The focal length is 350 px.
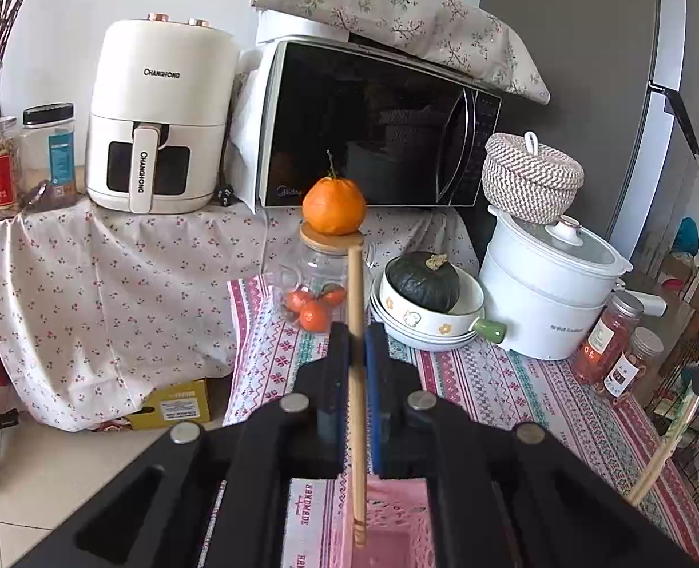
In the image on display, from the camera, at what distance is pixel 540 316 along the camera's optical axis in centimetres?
43.7

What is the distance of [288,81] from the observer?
1.307 ft

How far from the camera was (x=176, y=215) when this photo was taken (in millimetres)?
485

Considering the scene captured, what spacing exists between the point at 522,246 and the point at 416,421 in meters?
0.421

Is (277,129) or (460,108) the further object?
(460,108)

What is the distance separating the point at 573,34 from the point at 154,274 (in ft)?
3.212

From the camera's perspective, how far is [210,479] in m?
0.069

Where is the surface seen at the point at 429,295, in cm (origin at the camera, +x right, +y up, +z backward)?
(10.1, -1.5, -43.9)

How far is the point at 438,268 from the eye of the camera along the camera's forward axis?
18.04 inches

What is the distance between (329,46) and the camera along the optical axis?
1.283 feet

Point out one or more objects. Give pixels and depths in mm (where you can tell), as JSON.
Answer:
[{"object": "pink slotted basket", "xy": [418, 532], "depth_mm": 231}, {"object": "tangerine", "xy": [314, 317], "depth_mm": 453}, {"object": "dark squash", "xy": [423, 282], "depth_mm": 442}, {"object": "white pot", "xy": [552, 291], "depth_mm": 415}, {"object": "bare wooden chopstick", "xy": [355, 435]}]

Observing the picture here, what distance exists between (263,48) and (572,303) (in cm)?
57.9

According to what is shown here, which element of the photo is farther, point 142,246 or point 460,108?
point 460,108

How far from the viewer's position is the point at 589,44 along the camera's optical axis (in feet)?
1.629

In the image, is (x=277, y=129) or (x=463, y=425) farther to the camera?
(x=277, y=129)

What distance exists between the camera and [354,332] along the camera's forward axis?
0.405 feet

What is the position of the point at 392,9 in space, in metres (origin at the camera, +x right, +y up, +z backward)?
(0.059, 0.380, -0.379)

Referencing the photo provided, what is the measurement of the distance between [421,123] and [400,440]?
565 millimetres
